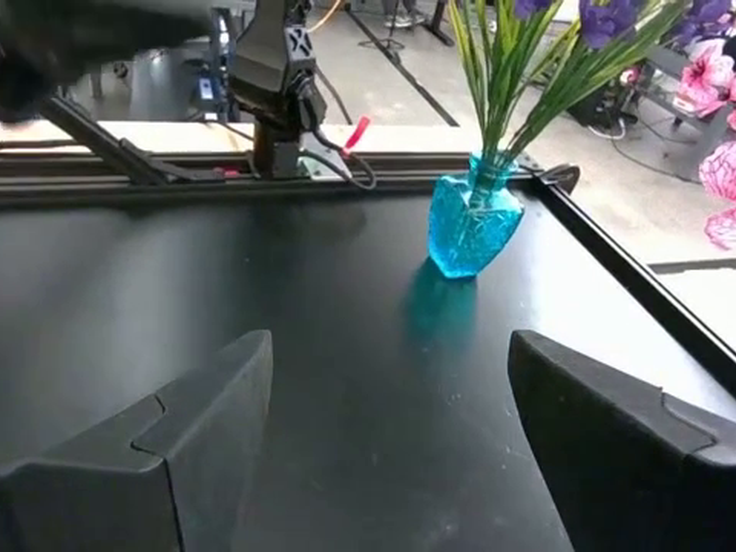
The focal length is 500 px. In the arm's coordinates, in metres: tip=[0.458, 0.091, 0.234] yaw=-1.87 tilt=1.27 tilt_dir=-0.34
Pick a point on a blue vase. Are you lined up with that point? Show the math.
Blue vase: pixel (473, 223)
Where the gripper would land if lowered vertically: below the image
Gap right in the image ~ 0.122 m
Gap up in the image ~ 0.321 m
Image right, in the arm's axes = (cos(yaw), sin(yaw)) = (cos(-1.87), sin(-1.87)) = (-0.295, -0.956)
Image up, in the arm's axes = (-sin(yaw), cos(yaw)) = (0.956, -0.295)
Move = gap right * image right + gap up * image up = 0.122 * (-0.295, -0.956) + 0.321 * (0.956, -0.295) = (0.271, -0.211) m
New position = tip + move = (0.458, 0.091) + (0.271, -0.211) = (0.729, -0.120) m
Length of the move = sqrt(0.271**2 + (-0.211)**2) = 0.343 m
Lined up (within 0.02 m)? 0.343 >= 0.02, so no
